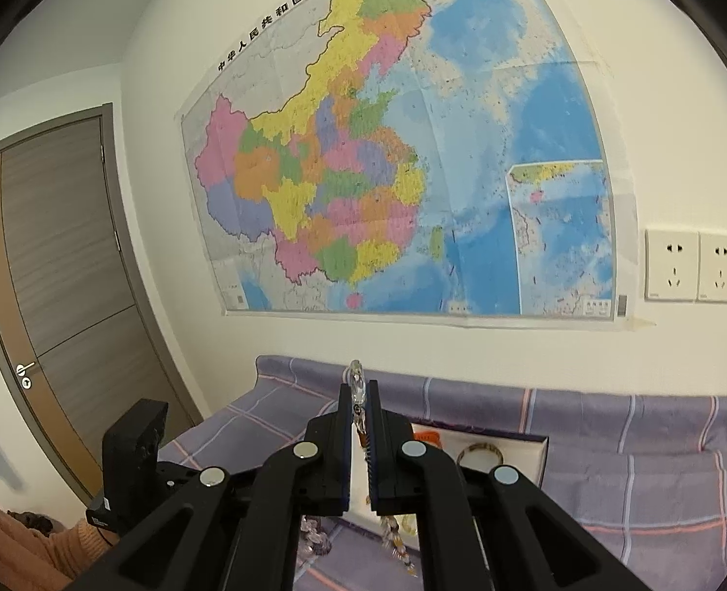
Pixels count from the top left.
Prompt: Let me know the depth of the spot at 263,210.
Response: In this image, the depth of the spot at 263,210 is roughly 56.9 centimetres.

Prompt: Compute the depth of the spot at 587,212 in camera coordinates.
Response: Seen from the camera, the spot at 587,212 lies at a depth of 26.4 centimetres.

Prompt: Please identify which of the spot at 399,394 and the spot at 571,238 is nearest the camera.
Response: Of the spot at 399,394 and the spot at 571,238, the camera is closer to the spot at 571,238.

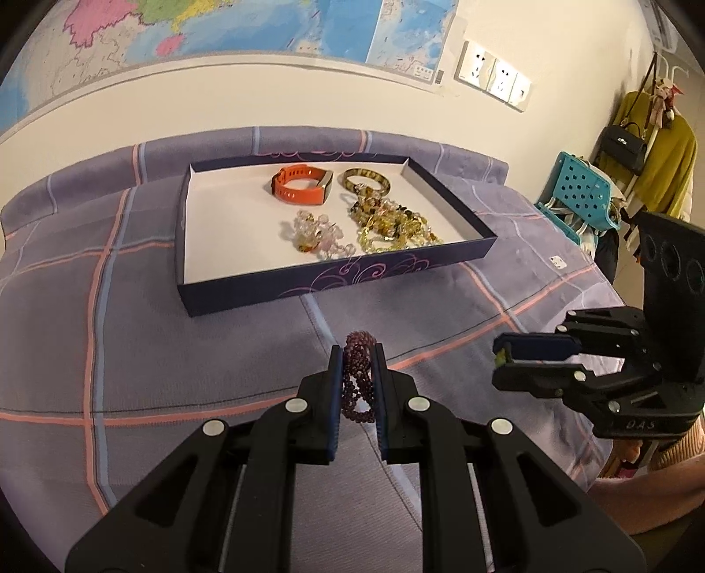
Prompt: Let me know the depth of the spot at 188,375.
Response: In this image, the depth of the spot at 188,375 is roughly 13.0 centimetres.

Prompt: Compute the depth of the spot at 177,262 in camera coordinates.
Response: Seen from the camera, the spot at 177,262 lies at a depth of 14.7 centimetres.

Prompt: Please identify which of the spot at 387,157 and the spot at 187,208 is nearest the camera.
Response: Of the spot at 387,157 and the spot at 187,208, the camera is closer to the spot at 187,208.

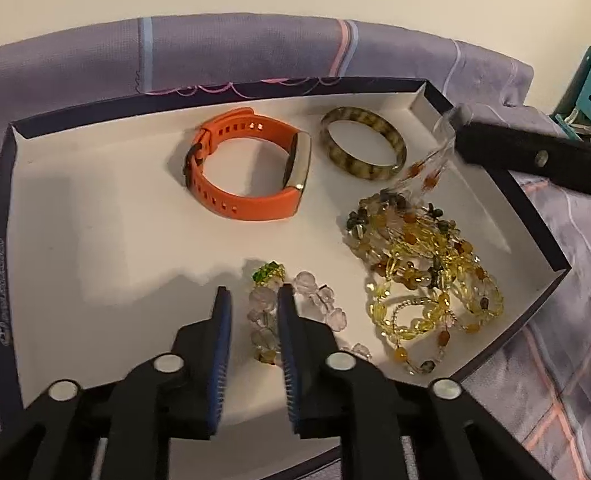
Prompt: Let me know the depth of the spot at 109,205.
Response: In this image, the depth of the spot at 109,205 is roughly 15.1 centimetres.

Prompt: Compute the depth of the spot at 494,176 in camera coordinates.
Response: Seen from the camera, the spot at 494,176 lies at a depth of 22.1 centimetres.

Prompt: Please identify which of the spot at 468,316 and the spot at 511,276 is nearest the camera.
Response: Of the spot at 468,316 and the spot at 511,276, the camera is closer to the spot at 468,316.

